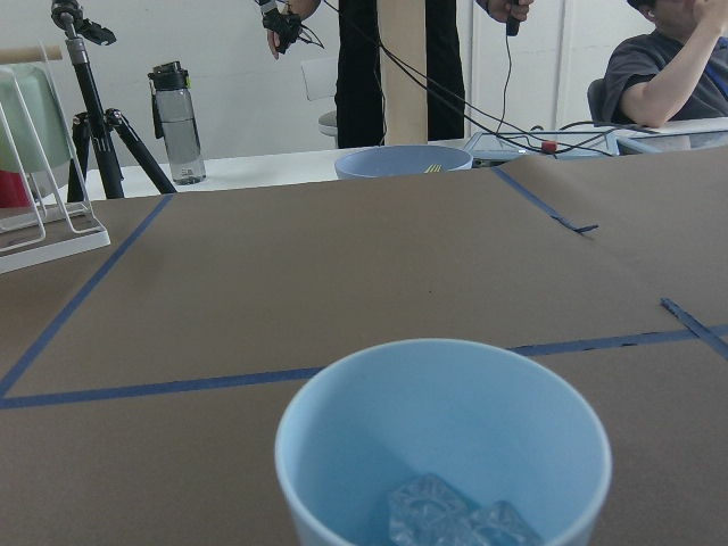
The distance between the lens and point x=348, y=361 is 16.7 cm.
The distance between the lens and point x=336, y=243 is 47.0 cm.
The distance between the lens and point x=209, y=363 is 31.4 cm.
The distance between the lens and point x=382, y=254 is 44.2 cm.
The distance between the lens and point x=96, y=332 is 35.4 cm.
